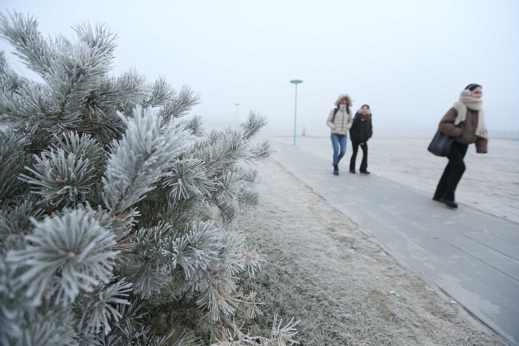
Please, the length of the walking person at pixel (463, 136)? 1.80 metres
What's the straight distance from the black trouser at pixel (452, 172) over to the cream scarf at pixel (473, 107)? 0.98 metres
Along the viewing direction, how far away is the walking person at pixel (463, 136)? 4.37 metres
